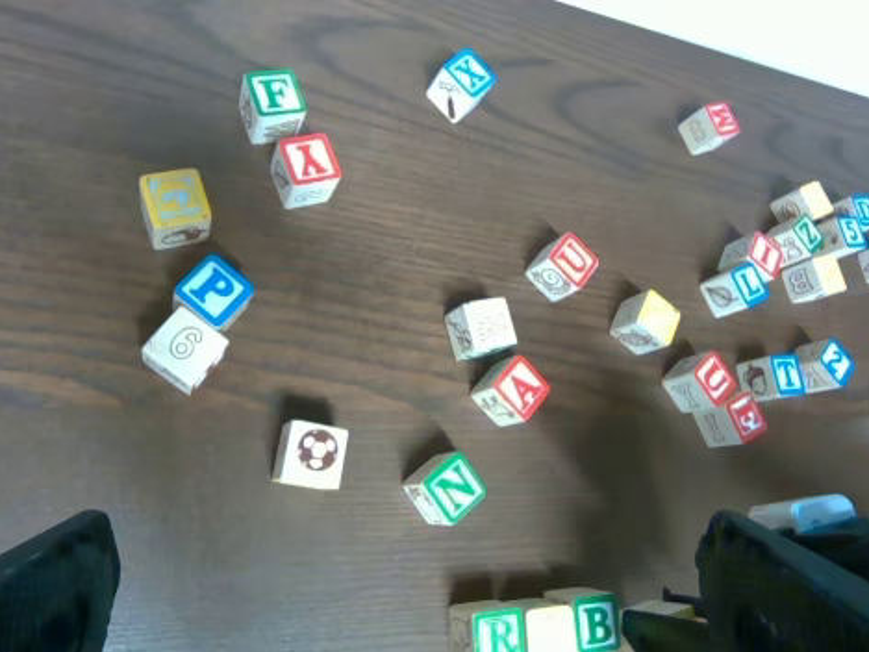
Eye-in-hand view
A person stands in front of the camera, facing it. Which of their hands, right or left, is nearer to the yellow block near x=173, y=197? right
If the pale block near x=310, y=456 were turned to face the yellow block near x=173, y=197, would it be facing to the right or left in the photo? left
